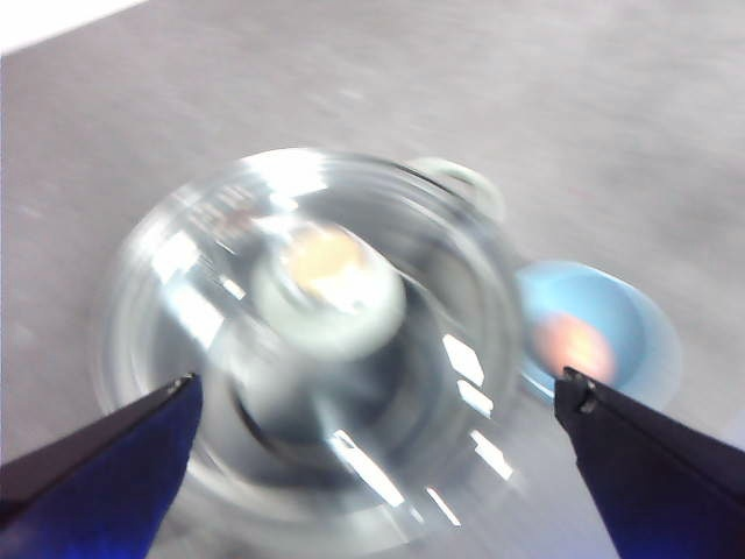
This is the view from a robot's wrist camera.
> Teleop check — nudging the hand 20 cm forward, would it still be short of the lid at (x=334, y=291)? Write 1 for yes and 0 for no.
0
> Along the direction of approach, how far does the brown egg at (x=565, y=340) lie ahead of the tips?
Something like 26.6 cm.
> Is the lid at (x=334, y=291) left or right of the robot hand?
Easy: left.
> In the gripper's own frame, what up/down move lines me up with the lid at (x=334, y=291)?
It's 2.1 cm down.
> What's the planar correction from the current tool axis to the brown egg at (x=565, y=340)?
Shift 14.7 cm right and 12.2 cm down.
